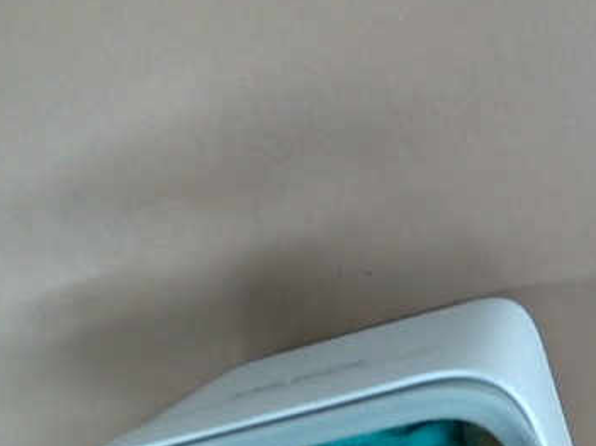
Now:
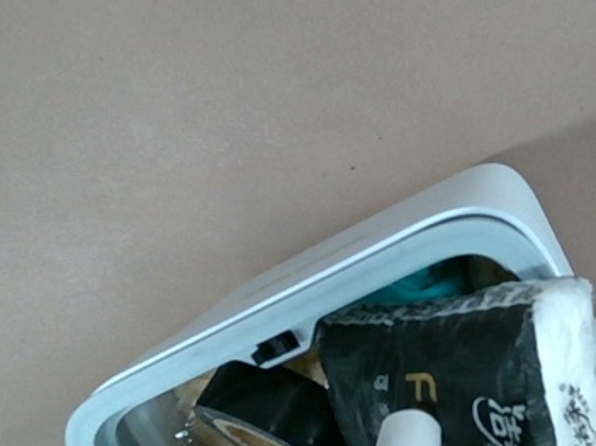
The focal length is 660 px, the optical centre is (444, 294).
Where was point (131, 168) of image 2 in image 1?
[153, 232]
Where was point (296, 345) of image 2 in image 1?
out of view
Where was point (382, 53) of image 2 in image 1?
[417, 173]
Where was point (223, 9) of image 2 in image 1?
[274, 104]
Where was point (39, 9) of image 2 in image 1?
[101, 71]
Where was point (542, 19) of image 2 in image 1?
[576, 171]
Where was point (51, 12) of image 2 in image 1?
[111, 76]
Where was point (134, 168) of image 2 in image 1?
[156, 233]
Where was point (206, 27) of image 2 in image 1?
[254, 117]
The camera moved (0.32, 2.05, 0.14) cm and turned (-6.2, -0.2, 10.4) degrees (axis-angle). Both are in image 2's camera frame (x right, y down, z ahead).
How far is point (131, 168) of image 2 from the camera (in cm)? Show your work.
In image 1: (153, 232)
Lens distortion: small
Corrected for the turn = (153, 232) rotated by (6.2, 0.2, -10.4) degrees = (139, 214)
Parallax in y = 214 - 168 = 46 px
Pixels from centre = 214 - 294 = -80 px
Depth = (focal length × move down - pixels from centre × move ahead) / parallax = (660 × 2.05 - (-80) × 0.14) / 46 = (1353 - (-11.2)) / 46 = 1364.2 / 46 = 29.7 cm
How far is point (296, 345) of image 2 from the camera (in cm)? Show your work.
In image 1: out of view, so can't triangulate
Estimated depth ≈ 17.3 cm
